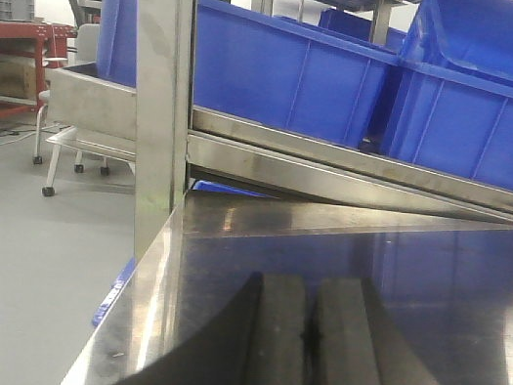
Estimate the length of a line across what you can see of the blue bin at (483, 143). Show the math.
Actual size ≈ 14.4 cm
Edge pixels: (474, 179), (499, 83)
Size in the image = √((499 − 474)² + (179 − 83)²) = 99 px
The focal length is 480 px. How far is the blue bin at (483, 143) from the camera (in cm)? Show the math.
Depth = focal length × actual size ÷ size in the image = 480 × 14.4 ÷ 99 = 69.8 cm
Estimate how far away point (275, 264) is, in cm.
45.5
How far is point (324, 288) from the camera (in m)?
0.105
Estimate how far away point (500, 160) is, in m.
0.738
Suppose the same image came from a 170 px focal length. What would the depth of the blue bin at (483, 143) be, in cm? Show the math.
Depth = focal length × actual size ÷ size in the image = 170 × 14.4 ÷ 99 = 24.7 cm
